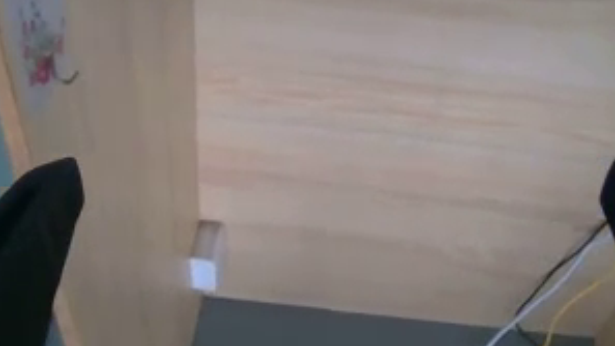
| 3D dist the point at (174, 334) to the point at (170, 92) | 40.7cm |
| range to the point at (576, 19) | 85.6cm |
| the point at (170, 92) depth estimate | 79.0cm |
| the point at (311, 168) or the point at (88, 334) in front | The point at (88, 334) |
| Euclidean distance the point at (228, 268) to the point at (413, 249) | 32.2cm |
